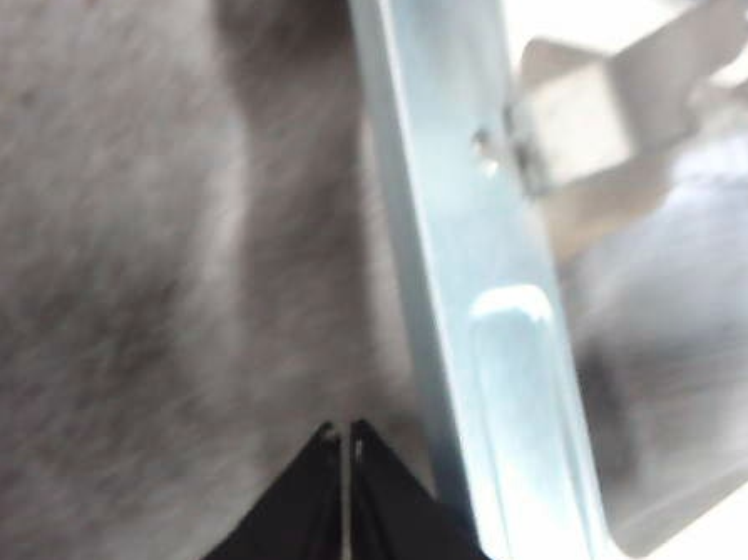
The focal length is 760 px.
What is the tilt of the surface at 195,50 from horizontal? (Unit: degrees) 0
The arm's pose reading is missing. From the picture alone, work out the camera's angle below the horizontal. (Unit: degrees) 45
